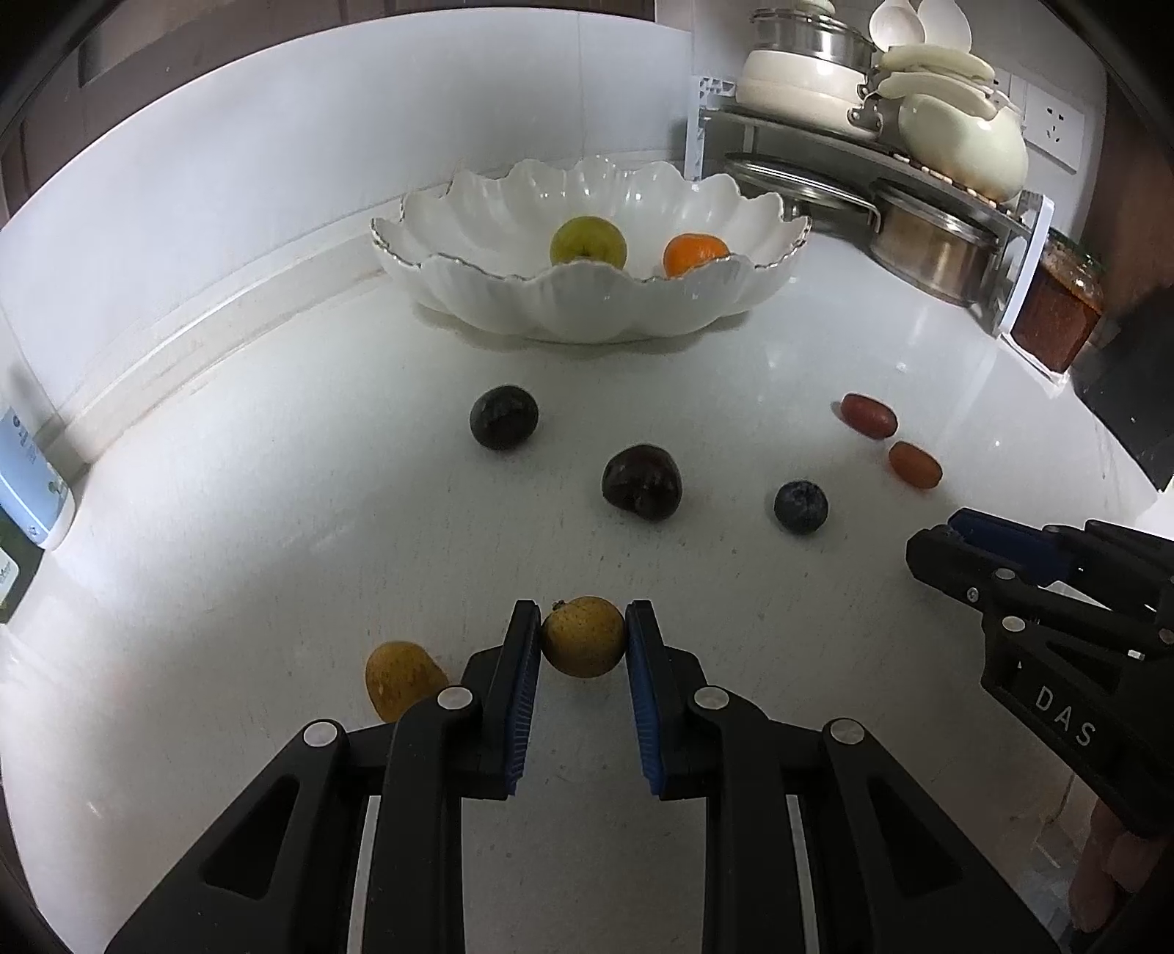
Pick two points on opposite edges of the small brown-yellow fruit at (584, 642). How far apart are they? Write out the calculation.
Real size ≈ 2.1 cm
Edge pixels: (584, 596), (584, 678)
Size in the image = 678 - 596 = 82 px
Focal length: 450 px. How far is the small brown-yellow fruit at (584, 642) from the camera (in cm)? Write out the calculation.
Depth = focal length × real size / size in the image = 450 × 2.1 / 82 = 11.5 cm
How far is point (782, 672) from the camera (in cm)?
12.9
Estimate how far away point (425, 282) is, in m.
0.195
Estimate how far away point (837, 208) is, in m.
0.357
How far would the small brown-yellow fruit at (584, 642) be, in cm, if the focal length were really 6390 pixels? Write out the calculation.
Depth = focal length × real size / size in the image = 6390 × 2.1 / 82 = 163.6 cm
